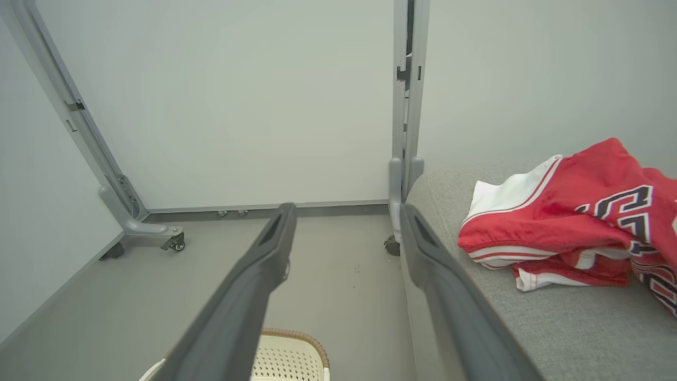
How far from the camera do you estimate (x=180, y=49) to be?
0.713 metres

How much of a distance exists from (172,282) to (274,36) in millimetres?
813

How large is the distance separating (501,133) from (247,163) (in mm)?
846

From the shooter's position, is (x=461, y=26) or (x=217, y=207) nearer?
(x=461, y=26)

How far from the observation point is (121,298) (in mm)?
790

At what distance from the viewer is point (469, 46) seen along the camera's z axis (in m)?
0.671

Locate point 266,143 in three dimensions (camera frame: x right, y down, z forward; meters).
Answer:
(-0.244, -0.223, 0.865)

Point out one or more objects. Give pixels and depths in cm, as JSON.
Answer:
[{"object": "grey seat", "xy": [555, 328], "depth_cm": 23.9}, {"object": "cream basket", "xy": [290, 352], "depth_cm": 49.7}]

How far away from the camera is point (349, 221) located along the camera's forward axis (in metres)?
1.027

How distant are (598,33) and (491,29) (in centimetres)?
29.2

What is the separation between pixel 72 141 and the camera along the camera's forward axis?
2.453ft

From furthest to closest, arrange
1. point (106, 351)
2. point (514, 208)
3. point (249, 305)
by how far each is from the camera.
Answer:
point (106, 351)
point (514, 208)
point (249, 305)

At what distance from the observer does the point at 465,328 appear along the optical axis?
2.42 inches

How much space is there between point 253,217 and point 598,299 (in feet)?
3.498

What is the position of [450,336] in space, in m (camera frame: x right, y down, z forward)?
(0.027, 0.031, 0.062)

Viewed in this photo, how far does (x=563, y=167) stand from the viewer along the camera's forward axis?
0.300 m

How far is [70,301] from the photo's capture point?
31.05 inches

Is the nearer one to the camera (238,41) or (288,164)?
(238,41)
